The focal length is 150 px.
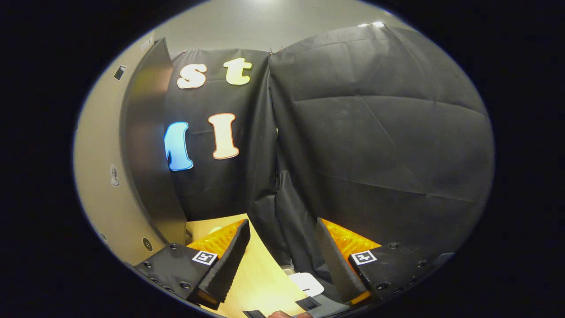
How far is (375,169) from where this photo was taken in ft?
1.33

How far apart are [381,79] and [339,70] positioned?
0.18m

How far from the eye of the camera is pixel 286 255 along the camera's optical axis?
2.800 feet

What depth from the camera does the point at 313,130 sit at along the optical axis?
56.8 centimetres

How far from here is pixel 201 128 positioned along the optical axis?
2.134ft

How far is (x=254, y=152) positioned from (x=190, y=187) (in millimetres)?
448

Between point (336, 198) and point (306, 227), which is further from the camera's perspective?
point (306, 227)

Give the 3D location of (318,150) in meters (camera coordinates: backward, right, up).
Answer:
(-0.567, 0.146, 0.055)

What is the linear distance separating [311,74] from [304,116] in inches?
9.34

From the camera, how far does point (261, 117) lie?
2.604 feet

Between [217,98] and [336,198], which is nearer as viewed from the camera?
[336,198]

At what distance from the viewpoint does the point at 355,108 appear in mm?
430

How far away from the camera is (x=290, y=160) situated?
0.73 m

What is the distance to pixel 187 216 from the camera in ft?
2.17

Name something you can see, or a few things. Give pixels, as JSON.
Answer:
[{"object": "wooden table", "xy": [260, 282]}, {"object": "grey cabinet door", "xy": [148, 145]}]

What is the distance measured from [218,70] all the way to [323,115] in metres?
0.70

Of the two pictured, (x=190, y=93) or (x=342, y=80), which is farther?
(x=190, y=93)

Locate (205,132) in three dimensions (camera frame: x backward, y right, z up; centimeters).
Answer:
(-66.8, -41.7, 18.0)
